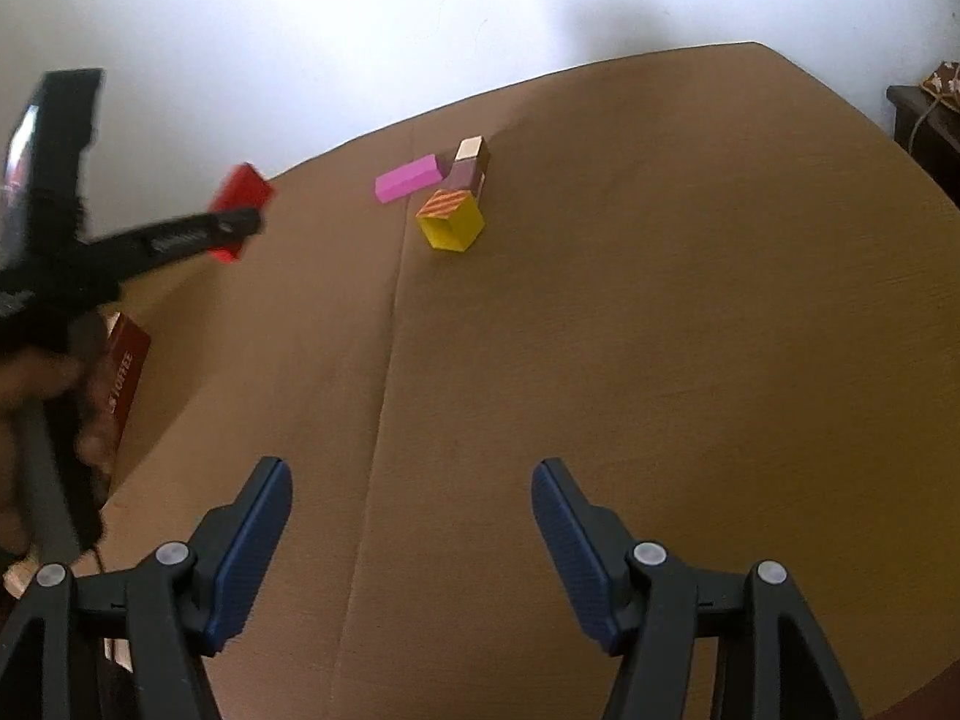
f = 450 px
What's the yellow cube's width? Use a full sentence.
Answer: Side to side, the width of the yellow cube is about 4.2 centimetres.
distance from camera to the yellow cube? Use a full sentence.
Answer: The camera sees the yellow cube at a depth of 29.1 centimetres.
